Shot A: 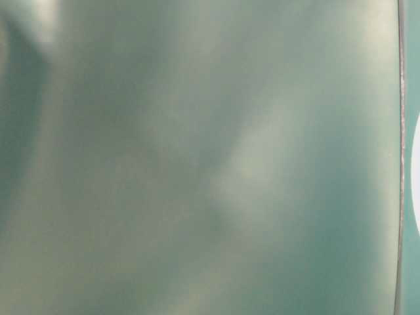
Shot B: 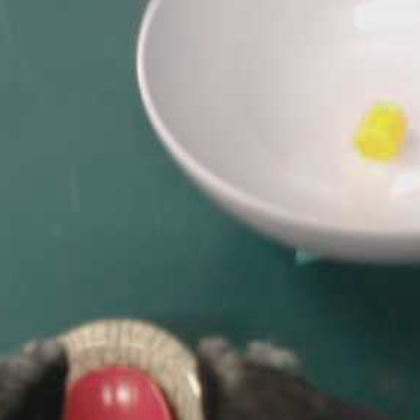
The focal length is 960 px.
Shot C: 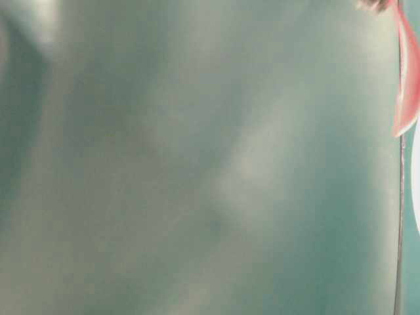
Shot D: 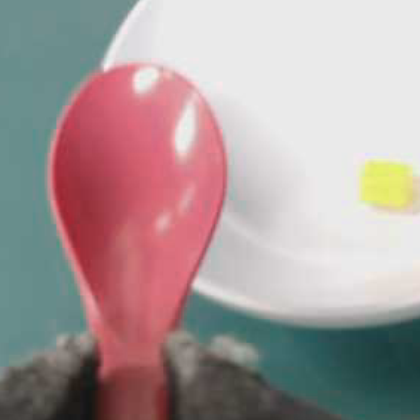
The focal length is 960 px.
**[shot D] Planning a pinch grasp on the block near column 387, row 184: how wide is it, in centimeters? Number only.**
1.7

